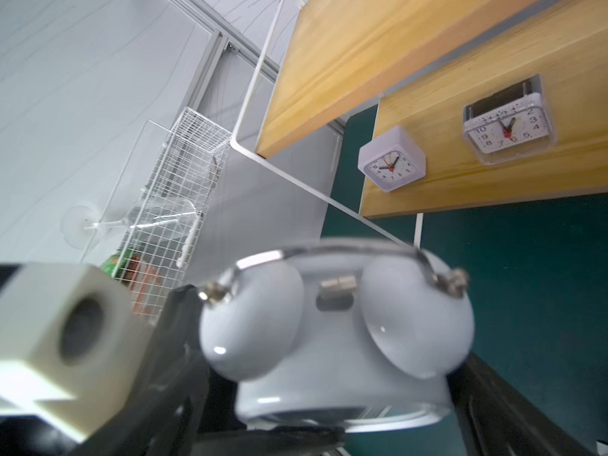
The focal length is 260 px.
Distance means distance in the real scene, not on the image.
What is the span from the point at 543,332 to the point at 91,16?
84.6 cm

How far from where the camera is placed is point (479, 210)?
0.394 meters

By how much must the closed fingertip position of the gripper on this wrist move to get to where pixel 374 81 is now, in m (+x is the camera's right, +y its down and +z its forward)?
(0.032, -0.125, 0.044)

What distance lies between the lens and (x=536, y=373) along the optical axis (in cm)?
28.3

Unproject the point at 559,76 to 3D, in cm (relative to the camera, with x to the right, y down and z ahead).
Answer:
(22.9, -12.7, 20.7)

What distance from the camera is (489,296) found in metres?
0.346

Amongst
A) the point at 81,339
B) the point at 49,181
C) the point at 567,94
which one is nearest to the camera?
the point at 81,339

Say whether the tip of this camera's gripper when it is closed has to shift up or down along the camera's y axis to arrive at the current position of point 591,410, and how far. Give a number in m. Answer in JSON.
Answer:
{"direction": "down", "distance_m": 0.127}

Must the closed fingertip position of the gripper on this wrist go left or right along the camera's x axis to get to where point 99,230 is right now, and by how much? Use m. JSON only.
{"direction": "left", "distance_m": 0.369}

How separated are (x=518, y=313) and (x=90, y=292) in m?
0.423

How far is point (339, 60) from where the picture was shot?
17.7 centimetres

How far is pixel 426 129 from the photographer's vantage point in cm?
30.8

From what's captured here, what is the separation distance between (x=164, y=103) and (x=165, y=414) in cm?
60.2

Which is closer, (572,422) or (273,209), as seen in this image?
(572,422)

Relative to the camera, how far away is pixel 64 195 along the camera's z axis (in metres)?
0.464

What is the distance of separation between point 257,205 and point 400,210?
1.372ft

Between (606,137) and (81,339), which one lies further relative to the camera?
(606,137)

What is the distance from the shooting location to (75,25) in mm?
475

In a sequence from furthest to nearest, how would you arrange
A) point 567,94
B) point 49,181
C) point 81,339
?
point 49,181
point 567,94
point 81,339

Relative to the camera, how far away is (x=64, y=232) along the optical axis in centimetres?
46.1

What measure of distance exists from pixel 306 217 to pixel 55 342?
0.654 meters

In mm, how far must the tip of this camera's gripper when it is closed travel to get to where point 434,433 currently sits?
374

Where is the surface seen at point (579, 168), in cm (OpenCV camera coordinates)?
(21.5, -4.3, 18.1)

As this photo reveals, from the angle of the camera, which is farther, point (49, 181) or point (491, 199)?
point (49, 181)

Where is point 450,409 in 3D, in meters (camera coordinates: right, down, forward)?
(0.047, 0.054, 0.079)

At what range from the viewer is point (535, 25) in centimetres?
23.5

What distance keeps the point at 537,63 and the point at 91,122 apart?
2.156ft
